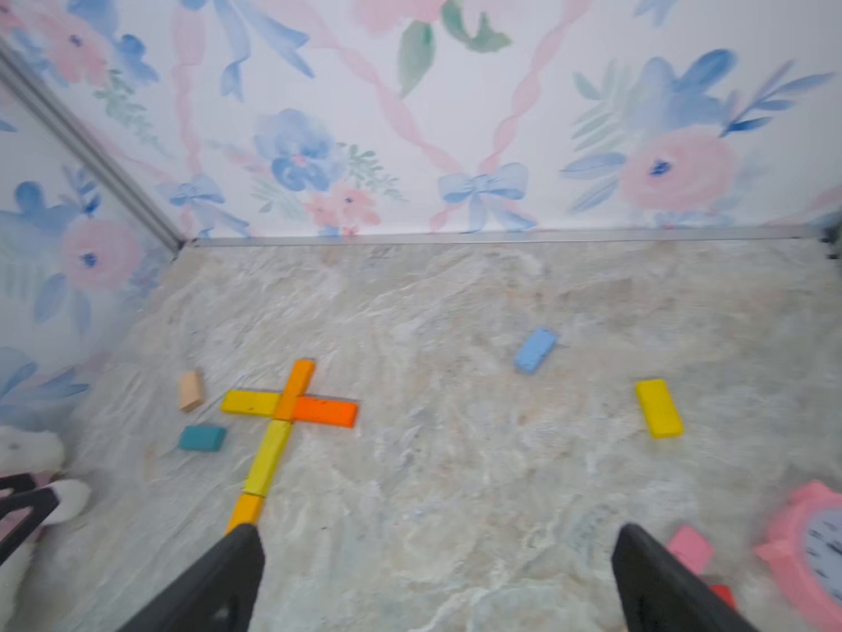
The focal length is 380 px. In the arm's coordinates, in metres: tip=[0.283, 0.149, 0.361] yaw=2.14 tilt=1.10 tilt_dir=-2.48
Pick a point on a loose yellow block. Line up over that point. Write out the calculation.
Loose yellow block: pixel (658, 408)
Where the gripper would land: (509, 606)
Error right in the image: about 0.188 m
Error up in the image: about 0.174 m
Image right, in the arm's axes = (cos(yaw), sin(yaw)) = (cos(2.14), sin(2.14)) = (-0.539, 0.842)
Image up, in the arm's axes = (-sin(yaw), cos(yaw)) = (-0.842, -0.539)
Move = error right * image right + error up * image up = 0.188 * (-0.539, 0.842) + 0.174 * (-0.842, -0.539) = (-0.248, 0.065) m
Goal = tip + move = (0.283, 0.149) + (-0.248, 0.065) = (0.035, 0.214) m
Length of the move = sqrt((-0.248)^2 + 0.065^2) = 0.256 m
Lined up before the move (within 0.02 m)? 0.256 >= 0.02, so no
